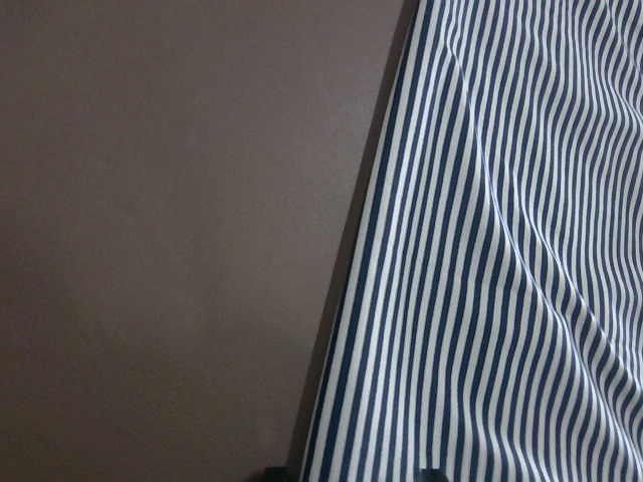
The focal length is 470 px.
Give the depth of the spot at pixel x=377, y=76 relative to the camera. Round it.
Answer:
Somewhere near 20 cm.
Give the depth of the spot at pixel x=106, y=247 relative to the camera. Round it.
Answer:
Somewhere near 14 cm.
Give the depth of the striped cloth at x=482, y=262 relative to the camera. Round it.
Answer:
Somewhere near 20 cm.
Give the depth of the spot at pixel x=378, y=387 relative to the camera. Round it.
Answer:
Somewhere near 17 cm.
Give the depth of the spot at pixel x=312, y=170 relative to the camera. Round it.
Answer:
Somewhere near 17 cm.
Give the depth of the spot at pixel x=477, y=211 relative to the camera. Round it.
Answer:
Somewhere near 20 cm.
